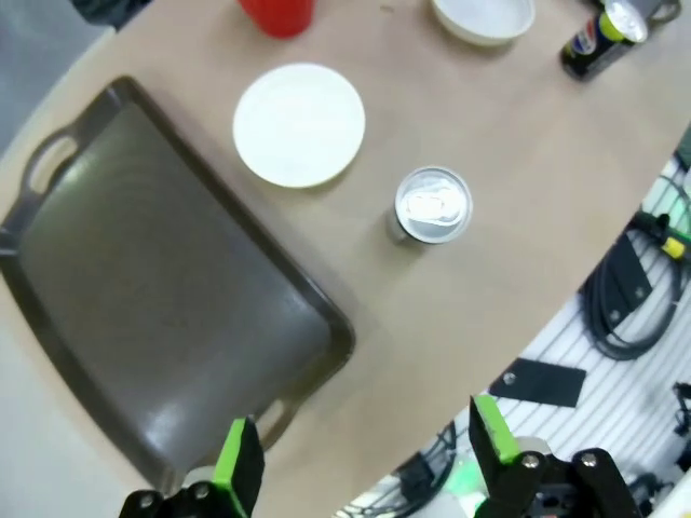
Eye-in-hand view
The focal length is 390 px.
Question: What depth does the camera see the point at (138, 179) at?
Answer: From the viewpoint of this photo, the point at (138, 179) is 34 centimetres away.

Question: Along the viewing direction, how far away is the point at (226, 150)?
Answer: As far as I can tell, the point at (226, 150) is 35 centimetres from the camera.

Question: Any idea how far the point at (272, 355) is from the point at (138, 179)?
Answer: The point at (272, 355) and the point at (138, 179) are 21 centimetres apart.

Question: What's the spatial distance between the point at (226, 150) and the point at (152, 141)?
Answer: The real-world distance between the point at (226, 150) and the point at (152, 141) is approximately 7 centimetres.

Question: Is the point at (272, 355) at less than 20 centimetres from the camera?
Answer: No.

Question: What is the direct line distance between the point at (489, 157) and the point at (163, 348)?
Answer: The straight-line distance between the point at (489, 157) and the point at (163, 348) is 36 centimetres.

